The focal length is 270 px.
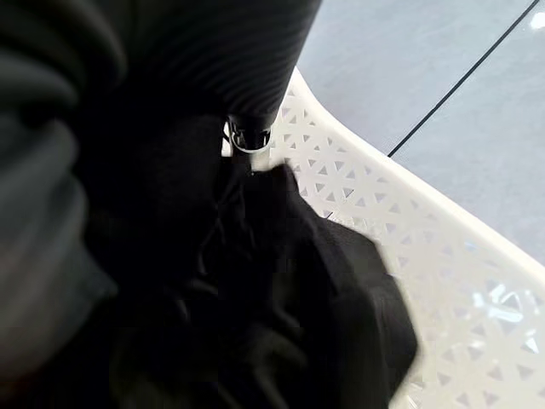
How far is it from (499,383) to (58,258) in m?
0.173

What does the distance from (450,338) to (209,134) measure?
0.140m

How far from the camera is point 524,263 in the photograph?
131mm

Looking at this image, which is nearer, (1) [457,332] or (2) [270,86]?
(2) [270,86]

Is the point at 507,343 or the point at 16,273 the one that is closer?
the point at 16,273

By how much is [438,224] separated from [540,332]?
0.062 meters

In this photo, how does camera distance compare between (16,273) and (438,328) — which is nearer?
(16,273)

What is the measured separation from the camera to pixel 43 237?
0.197ft

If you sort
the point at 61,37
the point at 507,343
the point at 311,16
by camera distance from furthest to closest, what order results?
1. the point at 507,343
2. the point at 311,16
3. the point at 61,37

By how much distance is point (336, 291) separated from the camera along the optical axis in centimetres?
6.9

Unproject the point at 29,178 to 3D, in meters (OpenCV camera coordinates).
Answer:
(-0.044, -0.007, 0.051)

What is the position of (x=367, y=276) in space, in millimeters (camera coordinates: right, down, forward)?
(30, 17, 75)

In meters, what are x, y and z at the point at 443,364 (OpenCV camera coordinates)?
(0.086, 0.069, 0.126)

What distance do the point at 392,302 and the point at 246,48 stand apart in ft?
0.248

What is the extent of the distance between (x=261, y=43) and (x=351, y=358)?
7.1 cm

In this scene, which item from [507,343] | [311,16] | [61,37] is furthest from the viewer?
[507,343]

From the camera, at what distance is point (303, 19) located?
6.1 centimetres

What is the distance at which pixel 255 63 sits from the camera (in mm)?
61

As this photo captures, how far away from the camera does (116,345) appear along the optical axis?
0.064 metres

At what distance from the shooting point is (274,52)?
0.063 metres

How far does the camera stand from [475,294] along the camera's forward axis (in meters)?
0.131

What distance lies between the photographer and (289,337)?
0.230ft

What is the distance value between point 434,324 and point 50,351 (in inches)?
5.97
